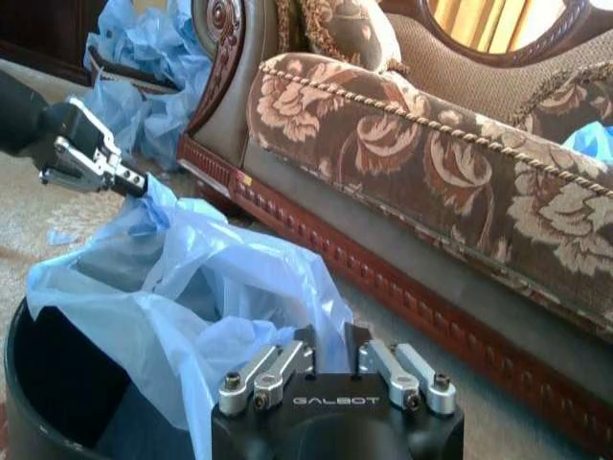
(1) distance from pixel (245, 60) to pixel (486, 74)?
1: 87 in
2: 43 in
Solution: 2
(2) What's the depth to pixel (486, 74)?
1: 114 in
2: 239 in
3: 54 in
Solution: 3
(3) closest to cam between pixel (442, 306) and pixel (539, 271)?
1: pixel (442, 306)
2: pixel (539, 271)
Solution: 2
